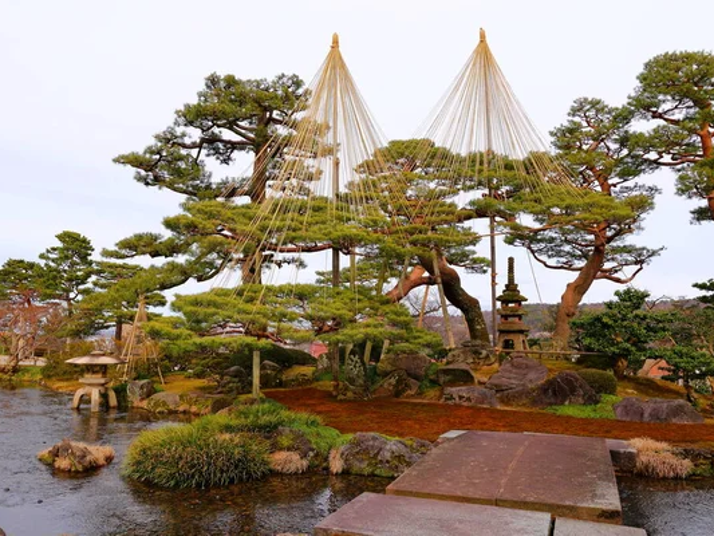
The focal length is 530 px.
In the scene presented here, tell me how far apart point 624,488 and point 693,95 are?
15.1 meters

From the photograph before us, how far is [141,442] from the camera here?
319 inches

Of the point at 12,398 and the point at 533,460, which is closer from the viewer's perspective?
the point at 533,460

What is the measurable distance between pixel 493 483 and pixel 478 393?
869 centimetres

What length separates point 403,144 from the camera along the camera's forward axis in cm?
2084

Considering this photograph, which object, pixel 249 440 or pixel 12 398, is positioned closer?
pixel 249 440

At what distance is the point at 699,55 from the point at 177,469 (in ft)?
63.1

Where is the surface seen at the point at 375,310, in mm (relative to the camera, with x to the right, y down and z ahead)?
(437, 991, 12472)

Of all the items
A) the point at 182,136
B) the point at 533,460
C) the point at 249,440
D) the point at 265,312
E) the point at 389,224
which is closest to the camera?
the point at 533,460

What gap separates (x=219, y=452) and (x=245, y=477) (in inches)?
21.3

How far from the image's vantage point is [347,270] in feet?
64.8

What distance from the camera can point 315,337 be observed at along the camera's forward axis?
37.2 ft

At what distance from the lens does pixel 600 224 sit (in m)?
18.3

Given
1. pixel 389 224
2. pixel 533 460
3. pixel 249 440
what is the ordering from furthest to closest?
1. pixel 389 224
2. pixel 249 440
3. pixel 533 460

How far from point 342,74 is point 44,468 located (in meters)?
9.66

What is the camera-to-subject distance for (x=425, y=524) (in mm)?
3629

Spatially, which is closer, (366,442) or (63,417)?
(366,442)

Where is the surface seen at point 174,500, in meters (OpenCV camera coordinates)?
(-2.35, 2.99, 6.78)

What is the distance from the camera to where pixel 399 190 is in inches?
645

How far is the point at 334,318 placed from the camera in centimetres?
1176

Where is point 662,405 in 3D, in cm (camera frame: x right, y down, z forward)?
(643, 289, 1129)

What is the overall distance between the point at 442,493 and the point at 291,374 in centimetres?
1380

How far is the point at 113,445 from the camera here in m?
10.2
